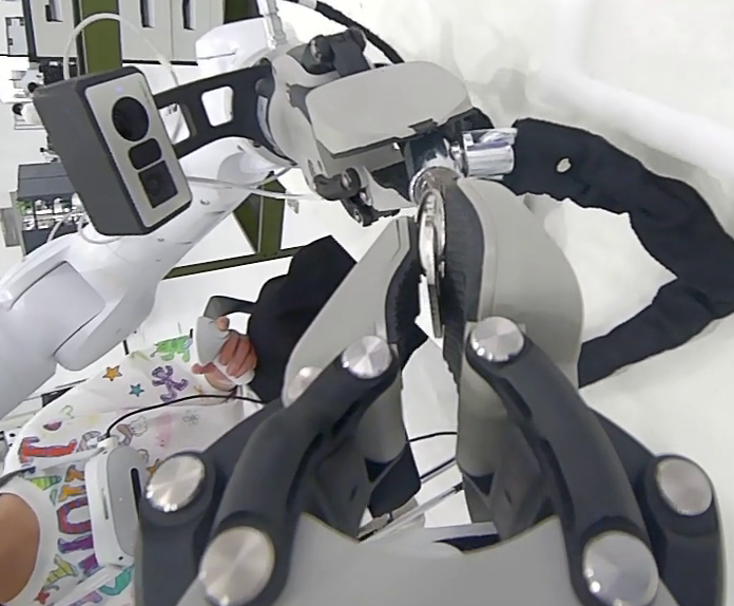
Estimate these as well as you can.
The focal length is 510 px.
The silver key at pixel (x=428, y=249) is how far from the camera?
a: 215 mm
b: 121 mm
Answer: b
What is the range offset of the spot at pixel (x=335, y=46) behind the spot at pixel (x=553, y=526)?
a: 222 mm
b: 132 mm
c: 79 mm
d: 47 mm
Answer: b
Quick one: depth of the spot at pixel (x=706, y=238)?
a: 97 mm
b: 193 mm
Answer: b
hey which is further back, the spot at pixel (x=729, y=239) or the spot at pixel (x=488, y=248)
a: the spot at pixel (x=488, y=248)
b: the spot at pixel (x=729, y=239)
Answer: b
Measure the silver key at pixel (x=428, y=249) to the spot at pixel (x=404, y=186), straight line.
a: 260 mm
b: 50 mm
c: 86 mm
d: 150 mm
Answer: c
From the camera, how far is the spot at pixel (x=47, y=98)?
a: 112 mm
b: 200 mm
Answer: b
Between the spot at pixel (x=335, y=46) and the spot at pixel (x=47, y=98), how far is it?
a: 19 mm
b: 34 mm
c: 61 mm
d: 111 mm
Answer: d
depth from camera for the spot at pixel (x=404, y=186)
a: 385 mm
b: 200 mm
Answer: b
